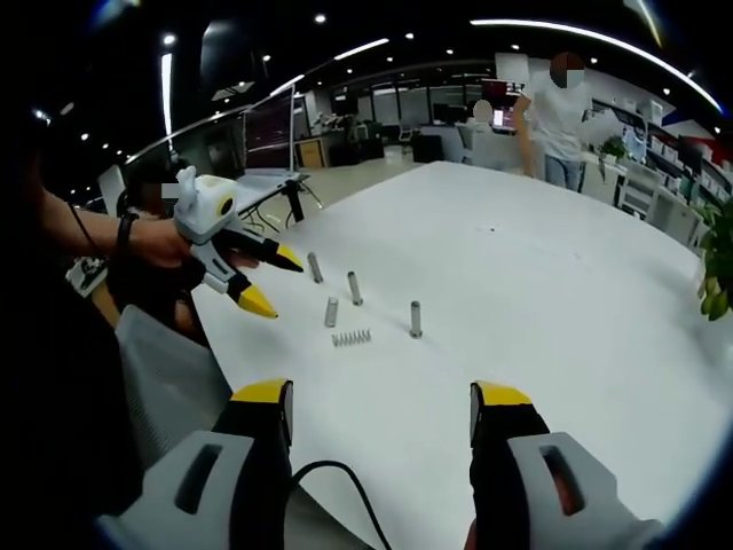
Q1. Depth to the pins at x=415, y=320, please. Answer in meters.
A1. The estimated depth of the pins at x=415, y=320 from the camera is 0.295 meters.

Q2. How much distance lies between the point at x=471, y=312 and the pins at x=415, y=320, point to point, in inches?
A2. In the real scene, the point at x=471, y=312 and the pins at x=415, y=320 are separated by 3.9 inches, point to point.

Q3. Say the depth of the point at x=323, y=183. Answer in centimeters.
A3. The distance between the lens and the point at x=323, y=183 is 380.8 centimeters.

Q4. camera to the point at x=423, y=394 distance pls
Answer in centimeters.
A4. The distance from the camera to the point at x=423, y=394 is 24.9 centimeters.

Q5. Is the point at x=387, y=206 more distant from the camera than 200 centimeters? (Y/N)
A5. N.

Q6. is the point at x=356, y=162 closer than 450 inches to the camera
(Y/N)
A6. Y.

